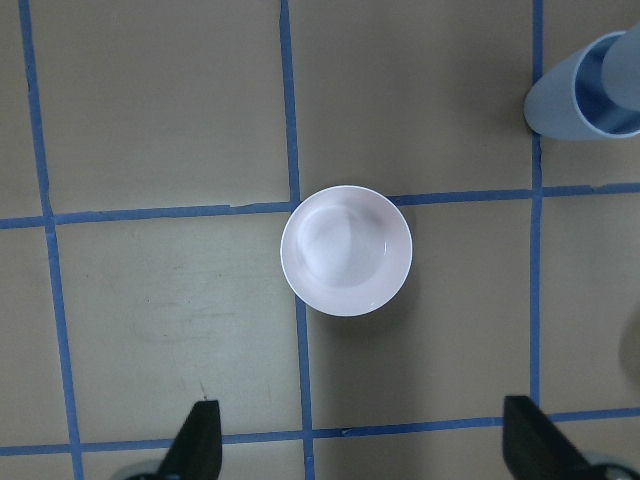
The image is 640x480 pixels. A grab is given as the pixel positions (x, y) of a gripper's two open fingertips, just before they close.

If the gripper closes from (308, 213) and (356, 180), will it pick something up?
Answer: No

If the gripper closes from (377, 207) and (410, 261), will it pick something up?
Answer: No

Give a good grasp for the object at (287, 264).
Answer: [[370, 256], [418, 212]]

